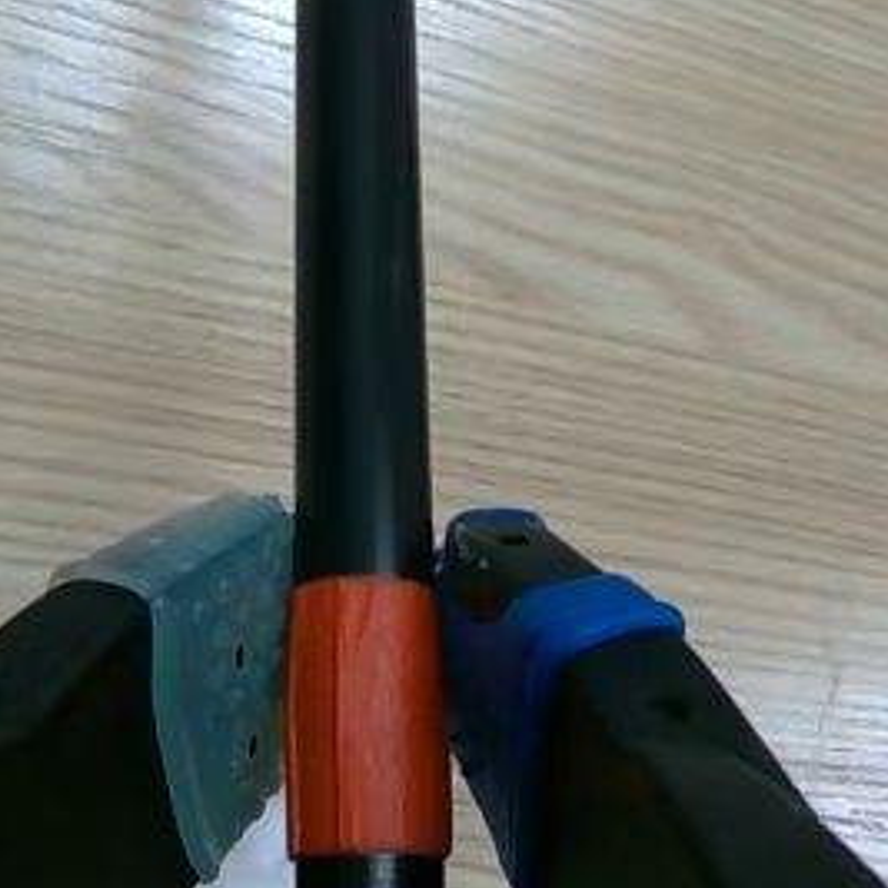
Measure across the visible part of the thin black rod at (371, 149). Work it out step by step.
Actual size ≈ 1.1 cm
Edge pixels: (297, 149), (417, 149)
Size in pixels = 417 - 297 = 120 px
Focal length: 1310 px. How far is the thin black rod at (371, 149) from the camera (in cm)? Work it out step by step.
Depth = focal length × actual size / size in pixels = 1310 × 1.1 / 120 = 12.0 cm
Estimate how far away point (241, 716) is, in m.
0.107
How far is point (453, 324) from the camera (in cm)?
24.8
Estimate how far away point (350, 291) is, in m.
0.118
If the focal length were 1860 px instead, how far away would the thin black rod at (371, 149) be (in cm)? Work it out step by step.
Depth = focal length × actual size / size in pixels = 1860 × 1.1 / 120 = 17.1 cm
